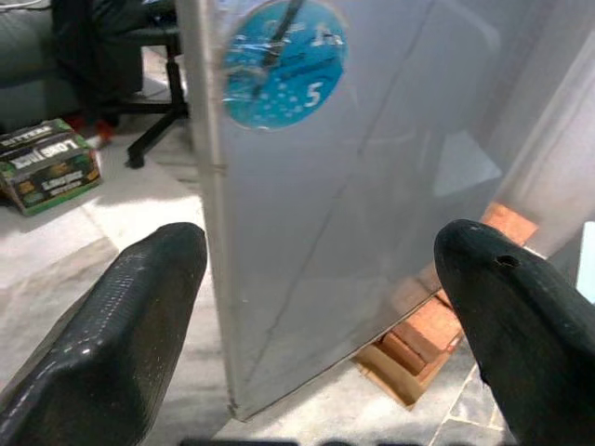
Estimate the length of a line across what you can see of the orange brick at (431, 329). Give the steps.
Actual span ≈ 8.1 cm
Endpoints: (413, 313), (448, 344)
Span in pixels = √((448 − 413)² + (344 − 313)²) = 47 px
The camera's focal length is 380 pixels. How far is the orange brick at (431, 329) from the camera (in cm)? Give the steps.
Distance from the camera = focal length × actual span / span in pixels = 380 × 8.1 / 47 = 65.5 cm
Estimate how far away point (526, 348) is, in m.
0.065
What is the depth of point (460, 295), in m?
0.088
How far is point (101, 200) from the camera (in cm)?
115.2
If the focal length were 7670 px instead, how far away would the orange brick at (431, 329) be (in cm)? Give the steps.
Distance from the camera = focal length × actual span / span in pixels = 7670 × 8.1 / 47 = 1321.9 cm
